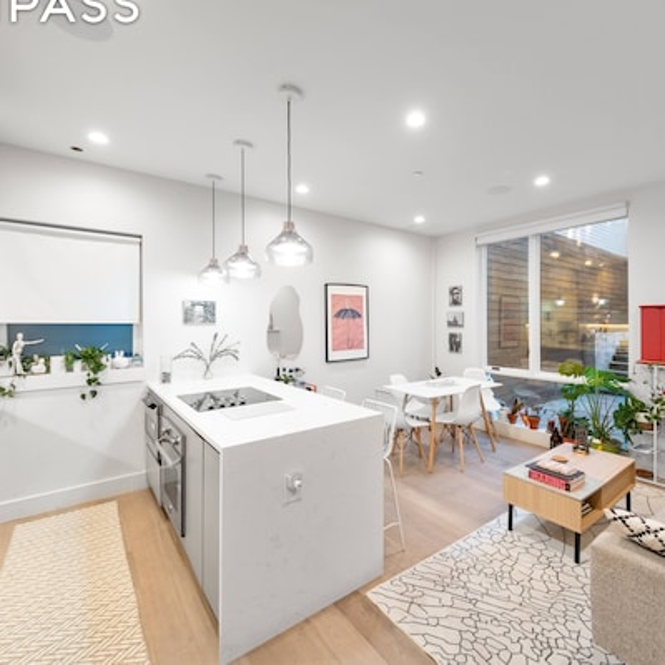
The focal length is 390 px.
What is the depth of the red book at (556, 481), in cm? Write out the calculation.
Edges: (528, 477), (584, 481)
Actual span ≈ 37.7 cm
Apparent span = √((584 - 528)² + (481 - 477)²) = 56 px
Depth = focal length × actual span / apparent span = 390 × 37.7 / 56 = 262.6 cm
